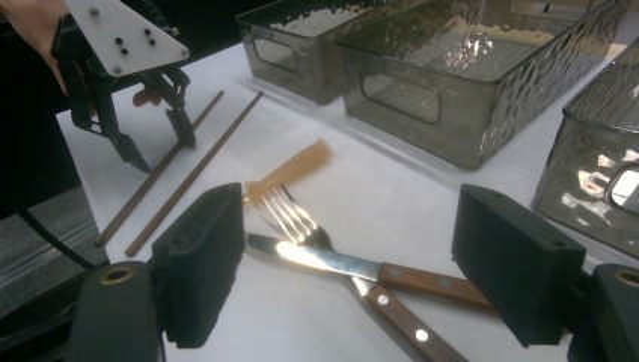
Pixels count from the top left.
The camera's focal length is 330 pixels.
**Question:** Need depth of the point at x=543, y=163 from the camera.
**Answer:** 254 millimetres

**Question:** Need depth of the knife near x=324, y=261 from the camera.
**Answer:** 209 millimetres

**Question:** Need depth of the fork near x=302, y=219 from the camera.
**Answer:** 248 millimetres

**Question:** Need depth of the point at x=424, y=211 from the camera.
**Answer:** 237 millimetres

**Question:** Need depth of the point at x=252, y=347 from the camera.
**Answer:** 184 millimetres

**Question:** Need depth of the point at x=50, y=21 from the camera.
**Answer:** 249 millimetres

